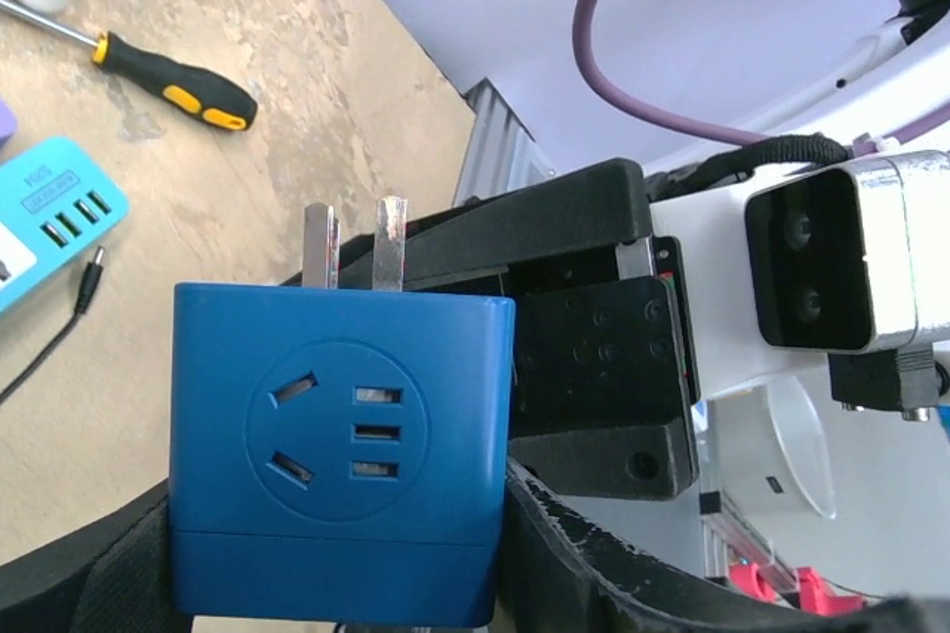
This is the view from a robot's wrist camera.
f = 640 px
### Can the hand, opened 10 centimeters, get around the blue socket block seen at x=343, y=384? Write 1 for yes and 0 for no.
1

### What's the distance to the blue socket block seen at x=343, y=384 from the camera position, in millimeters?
111 millimeters.

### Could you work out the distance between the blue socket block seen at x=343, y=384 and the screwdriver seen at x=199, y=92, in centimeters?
34.4 centimeters.

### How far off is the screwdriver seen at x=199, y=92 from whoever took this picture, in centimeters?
39.0 centimeters.

